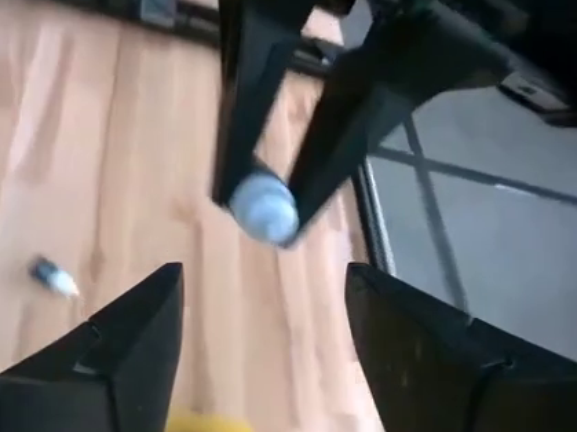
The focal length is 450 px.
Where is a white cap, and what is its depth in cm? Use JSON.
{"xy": [263, 201], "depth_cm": 12.8}
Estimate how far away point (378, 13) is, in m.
0.137
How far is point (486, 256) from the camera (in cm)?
205.3
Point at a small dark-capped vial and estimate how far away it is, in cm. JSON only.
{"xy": [46, 273], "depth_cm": 42.0}
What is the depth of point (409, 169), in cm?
213.2
